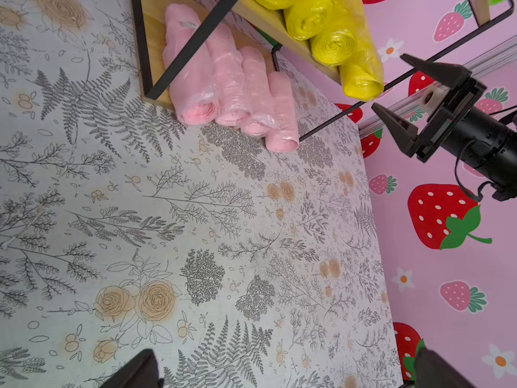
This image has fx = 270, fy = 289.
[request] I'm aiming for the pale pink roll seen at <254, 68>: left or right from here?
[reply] I'd say left.
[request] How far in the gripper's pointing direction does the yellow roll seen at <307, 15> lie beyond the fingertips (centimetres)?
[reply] Around 25.4cm forward.
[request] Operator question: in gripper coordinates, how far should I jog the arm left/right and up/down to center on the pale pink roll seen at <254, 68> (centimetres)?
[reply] It's 5.9cm left and 8.2cm up in the gripper's frame.
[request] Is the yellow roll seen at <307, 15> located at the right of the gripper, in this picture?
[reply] yes
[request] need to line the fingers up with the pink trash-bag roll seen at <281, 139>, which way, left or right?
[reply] Confirmed: left.
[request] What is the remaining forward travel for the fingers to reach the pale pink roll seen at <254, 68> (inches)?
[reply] That'd be 16.3in.
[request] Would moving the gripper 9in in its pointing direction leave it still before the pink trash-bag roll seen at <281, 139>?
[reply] yes
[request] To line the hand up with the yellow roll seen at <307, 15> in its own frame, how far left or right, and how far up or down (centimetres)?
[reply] The alignment correction needed for the yellow roll seen at <307, 15> in gripper coordinates is 1.6cm right and 12.8cm up.
